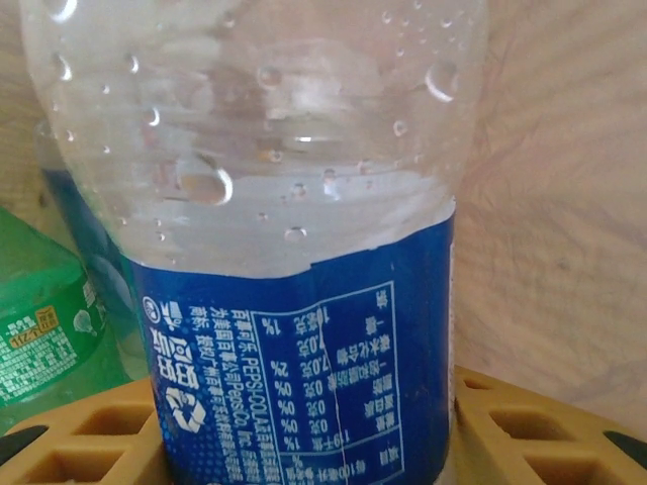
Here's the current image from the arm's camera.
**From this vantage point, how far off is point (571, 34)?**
Somewhere near 0.239 metres.

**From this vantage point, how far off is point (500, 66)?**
Somewhere near 0.238 metres.

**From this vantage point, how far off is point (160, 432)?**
Somewhere near 0.063 metres.

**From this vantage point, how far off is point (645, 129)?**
Somewhere near 0.243 metres.

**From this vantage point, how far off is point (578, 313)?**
Somewhere near 0.257 metres.

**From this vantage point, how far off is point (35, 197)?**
Somewhere near 0.173 metres.

